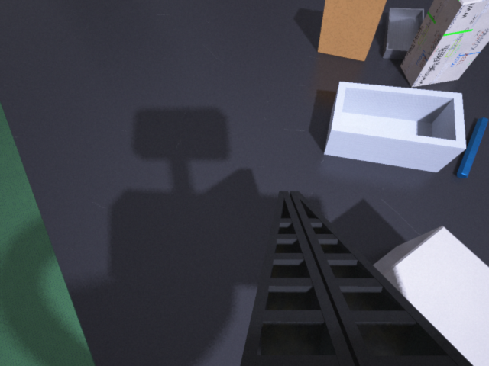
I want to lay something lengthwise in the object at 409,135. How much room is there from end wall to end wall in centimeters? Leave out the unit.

7.5

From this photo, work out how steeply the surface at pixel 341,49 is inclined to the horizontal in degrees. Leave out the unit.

90

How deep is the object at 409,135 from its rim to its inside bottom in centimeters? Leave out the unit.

2.9

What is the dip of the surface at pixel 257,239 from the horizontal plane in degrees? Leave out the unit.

0

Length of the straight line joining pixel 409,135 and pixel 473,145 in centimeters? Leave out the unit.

6.7

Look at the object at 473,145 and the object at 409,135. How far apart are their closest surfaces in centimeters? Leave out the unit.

1.2

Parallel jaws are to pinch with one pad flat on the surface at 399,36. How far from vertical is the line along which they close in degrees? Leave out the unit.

0

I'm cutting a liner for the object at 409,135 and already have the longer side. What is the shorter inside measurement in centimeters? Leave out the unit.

3.8

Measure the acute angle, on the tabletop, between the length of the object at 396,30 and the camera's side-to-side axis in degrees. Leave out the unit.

74

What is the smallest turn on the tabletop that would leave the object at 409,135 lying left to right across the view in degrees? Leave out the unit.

16

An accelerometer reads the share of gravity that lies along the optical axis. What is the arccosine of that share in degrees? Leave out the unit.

26

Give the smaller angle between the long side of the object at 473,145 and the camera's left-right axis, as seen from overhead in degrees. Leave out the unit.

57

